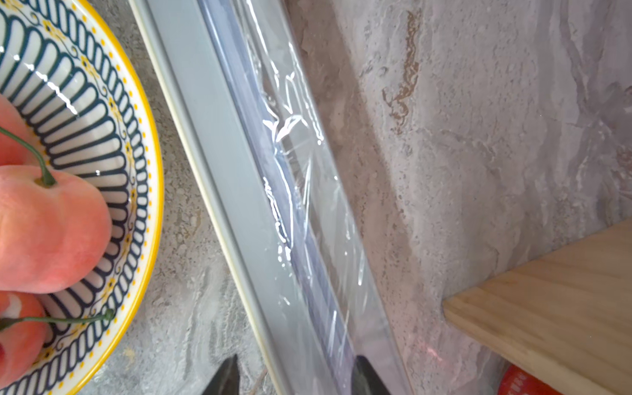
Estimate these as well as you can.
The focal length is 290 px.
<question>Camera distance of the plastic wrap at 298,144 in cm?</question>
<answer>10.4 centimeters</answer>
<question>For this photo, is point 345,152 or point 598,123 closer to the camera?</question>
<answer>Point 345,152</answer>
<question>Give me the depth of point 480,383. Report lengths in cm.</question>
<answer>19.8 centimeters</answer>
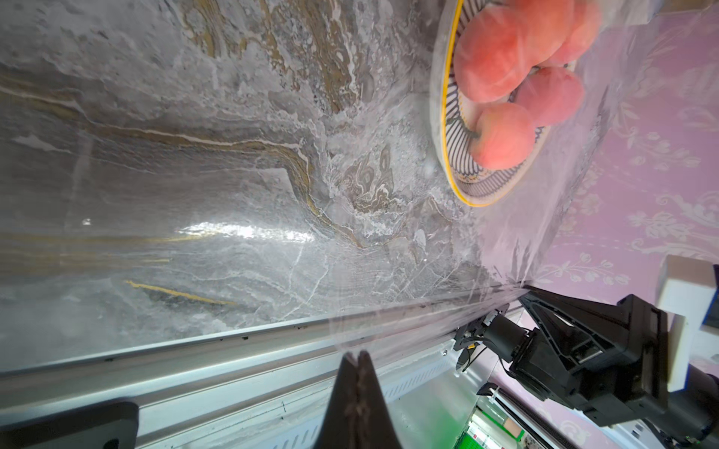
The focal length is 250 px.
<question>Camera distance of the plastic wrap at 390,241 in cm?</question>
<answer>22.5 centimeters</answer>
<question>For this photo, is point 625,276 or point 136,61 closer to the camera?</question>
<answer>Point 136,61</answer>
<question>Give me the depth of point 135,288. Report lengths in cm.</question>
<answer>11.9 centimeters</answer>
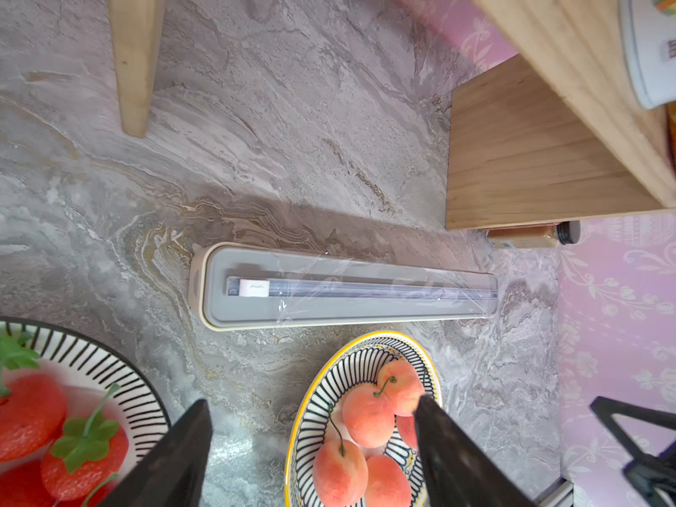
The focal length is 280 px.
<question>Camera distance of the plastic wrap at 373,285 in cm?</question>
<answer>24.7 centimeters</answer>
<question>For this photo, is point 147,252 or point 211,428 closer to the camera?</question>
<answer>Point 211,428</answer>
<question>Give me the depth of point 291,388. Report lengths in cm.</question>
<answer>27.0 centimeters</answer>
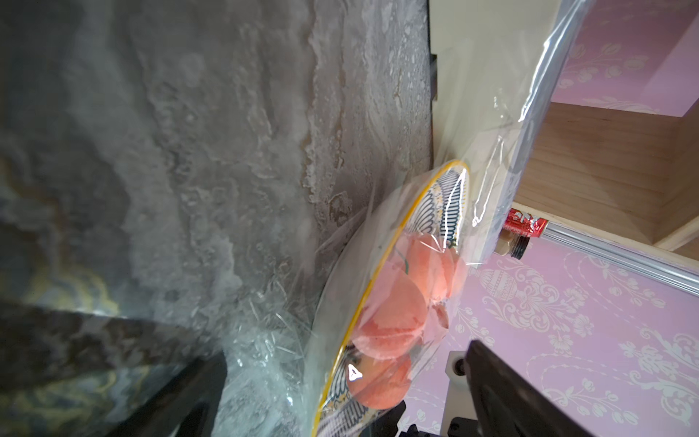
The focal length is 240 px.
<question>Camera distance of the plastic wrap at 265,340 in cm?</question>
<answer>11.6 centimeters</answer>
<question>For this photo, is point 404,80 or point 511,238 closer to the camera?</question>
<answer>Point 404,80</answer>
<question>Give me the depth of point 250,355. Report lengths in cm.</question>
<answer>11.2 centimeters</answer>
